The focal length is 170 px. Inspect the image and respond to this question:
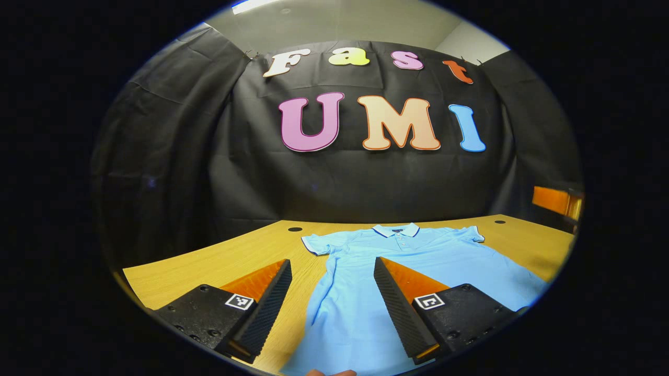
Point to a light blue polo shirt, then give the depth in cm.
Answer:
[418, 256], 29.6 cm

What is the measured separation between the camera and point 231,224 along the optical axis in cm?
71.9

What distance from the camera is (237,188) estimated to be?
27.75 inches

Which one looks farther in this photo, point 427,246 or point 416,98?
point 416,98

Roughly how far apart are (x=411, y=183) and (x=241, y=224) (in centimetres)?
80.9

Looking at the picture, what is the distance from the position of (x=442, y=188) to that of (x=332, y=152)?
497 mm

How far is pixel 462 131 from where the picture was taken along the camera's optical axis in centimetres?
54.9

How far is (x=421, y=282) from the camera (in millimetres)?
86

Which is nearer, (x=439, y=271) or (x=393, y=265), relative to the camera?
(x=393, y=265)

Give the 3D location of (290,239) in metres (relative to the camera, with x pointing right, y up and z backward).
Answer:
(-0.126, -0.162, -0.465)

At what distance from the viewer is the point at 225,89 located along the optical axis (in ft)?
2.04

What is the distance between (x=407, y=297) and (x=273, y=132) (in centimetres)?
78.3

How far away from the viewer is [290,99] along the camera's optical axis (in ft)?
2.20

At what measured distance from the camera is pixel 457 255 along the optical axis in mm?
262

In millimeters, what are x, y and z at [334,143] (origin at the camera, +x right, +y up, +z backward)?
(3, 225, -661)

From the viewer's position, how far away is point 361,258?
0.33 m

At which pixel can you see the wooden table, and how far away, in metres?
(209, 261), 0.276 metres

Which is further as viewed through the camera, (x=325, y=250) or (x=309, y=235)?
(x=309, y=235)

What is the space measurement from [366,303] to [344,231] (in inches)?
15.19
